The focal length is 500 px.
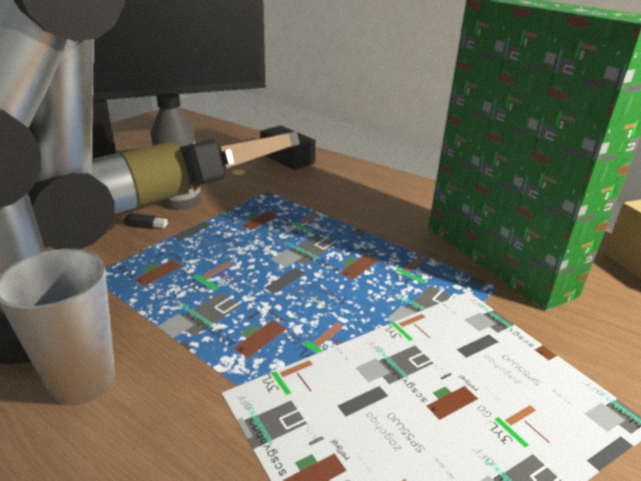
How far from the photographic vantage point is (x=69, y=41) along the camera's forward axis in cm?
39.9

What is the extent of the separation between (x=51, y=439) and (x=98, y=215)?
0.695 ft

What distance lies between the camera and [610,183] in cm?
48.9

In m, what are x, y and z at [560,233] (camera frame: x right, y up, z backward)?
(0.238, 0.006, -0.510)

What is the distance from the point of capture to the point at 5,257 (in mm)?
421

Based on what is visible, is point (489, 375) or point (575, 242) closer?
point (489, 375)

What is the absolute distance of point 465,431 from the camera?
0.41 meters

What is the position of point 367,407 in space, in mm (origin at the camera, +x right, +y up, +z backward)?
(39, -142, -430)

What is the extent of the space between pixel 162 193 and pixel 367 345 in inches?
10.63

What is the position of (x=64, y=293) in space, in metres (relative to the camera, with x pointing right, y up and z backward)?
(-0.221, -0.045, -0.429)

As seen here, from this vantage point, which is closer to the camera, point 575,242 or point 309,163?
point 575,242

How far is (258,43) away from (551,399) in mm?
633

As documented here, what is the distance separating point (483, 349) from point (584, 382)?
8.9cm

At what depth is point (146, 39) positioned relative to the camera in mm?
724

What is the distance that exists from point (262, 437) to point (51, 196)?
0.947 feet

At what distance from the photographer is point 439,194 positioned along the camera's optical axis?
0.66 meters

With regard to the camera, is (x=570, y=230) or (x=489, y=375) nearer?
(x=489, y=375)

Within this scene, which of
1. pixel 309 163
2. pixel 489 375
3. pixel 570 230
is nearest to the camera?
pixel 489 375

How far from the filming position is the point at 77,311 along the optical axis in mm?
369

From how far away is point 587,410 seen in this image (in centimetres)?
43.7

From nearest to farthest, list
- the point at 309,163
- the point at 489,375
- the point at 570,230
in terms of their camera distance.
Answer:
the point at 489,375
the point at 570,230
the point at 309,163

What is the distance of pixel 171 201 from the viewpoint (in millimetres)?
710

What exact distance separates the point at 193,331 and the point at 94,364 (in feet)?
0.37
